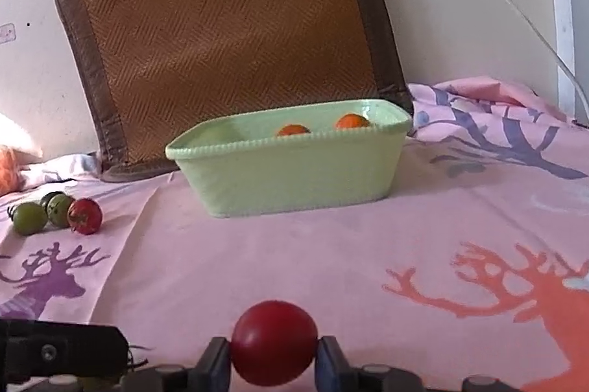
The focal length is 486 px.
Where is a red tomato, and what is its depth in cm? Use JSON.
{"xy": [273, 352], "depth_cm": 13.6}
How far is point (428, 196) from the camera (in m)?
0.319
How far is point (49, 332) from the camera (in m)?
0.127
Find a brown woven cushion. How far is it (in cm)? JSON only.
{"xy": [217, 13], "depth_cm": 53.4}
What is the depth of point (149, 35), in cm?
54.5
